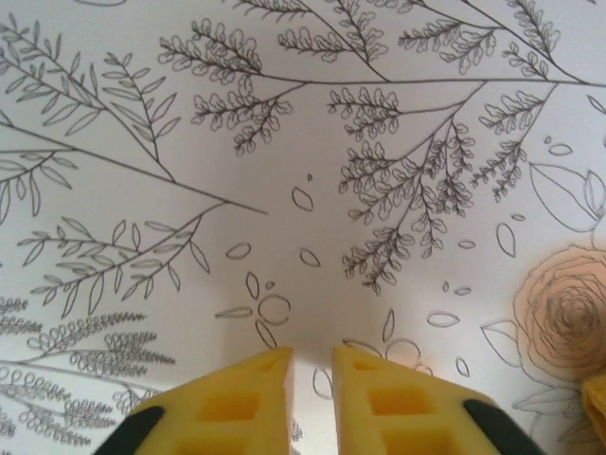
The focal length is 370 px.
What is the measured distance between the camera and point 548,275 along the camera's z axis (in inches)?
4.01

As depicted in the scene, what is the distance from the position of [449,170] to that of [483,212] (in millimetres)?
15

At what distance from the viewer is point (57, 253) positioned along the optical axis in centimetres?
9.1

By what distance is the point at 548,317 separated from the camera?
0.103 meters

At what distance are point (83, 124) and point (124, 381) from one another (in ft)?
0.215

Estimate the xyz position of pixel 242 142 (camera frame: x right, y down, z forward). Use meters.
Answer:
(-0.016, -0.022, 0.093)

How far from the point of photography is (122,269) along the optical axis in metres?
0.093

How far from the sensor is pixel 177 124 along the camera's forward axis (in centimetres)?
9.2

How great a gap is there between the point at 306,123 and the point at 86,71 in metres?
0.055

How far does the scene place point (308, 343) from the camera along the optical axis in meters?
0.097

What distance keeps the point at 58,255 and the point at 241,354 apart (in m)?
0.052

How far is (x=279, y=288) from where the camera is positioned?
9.6 cm

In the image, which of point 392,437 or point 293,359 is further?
point 293,359

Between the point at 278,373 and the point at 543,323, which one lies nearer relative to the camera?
the point at 278,373

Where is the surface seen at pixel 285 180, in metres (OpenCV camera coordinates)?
(-0.005, -0.012, 0.095)

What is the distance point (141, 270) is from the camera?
93 mm

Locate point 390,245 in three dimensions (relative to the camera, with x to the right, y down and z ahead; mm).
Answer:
(22, 5, 98)

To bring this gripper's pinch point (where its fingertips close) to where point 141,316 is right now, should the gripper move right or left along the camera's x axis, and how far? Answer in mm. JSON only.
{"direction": "left", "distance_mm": 44}

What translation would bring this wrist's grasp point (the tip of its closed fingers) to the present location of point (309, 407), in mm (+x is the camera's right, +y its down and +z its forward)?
(-1, 14, 5)

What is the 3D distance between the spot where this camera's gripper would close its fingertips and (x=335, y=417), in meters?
0.017

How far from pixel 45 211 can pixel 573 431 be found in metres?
0.155

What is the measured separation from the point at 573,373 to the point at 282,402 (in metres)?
0.090

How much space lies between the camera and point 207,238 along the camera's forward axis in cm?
9.4
